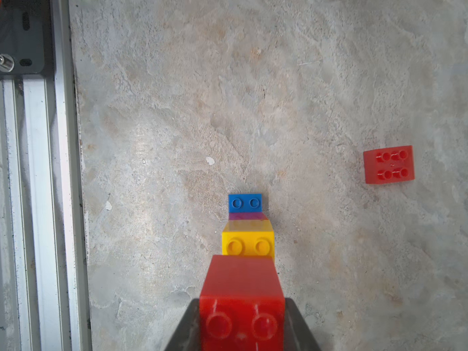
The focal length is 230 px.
**Question:** How wide does the loose red brick at x=388, y=164 measure?
**Answer:** approx. 3.1 cm

**Question:** Which one's nearer, the yellow brick at x=248, y=244 or the loose red brick at x=388, y=164?
**Answer:** the yellow brick

